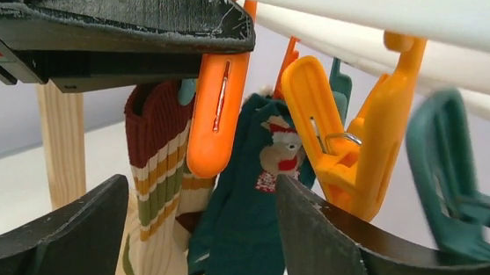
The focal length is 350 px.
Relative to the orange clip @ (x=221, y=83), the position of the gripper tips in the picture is lower.
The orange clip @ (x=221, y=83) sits 0.049 meters from the gripper's fingertips.
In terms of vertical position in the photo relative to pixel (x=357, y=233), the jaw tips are further up.
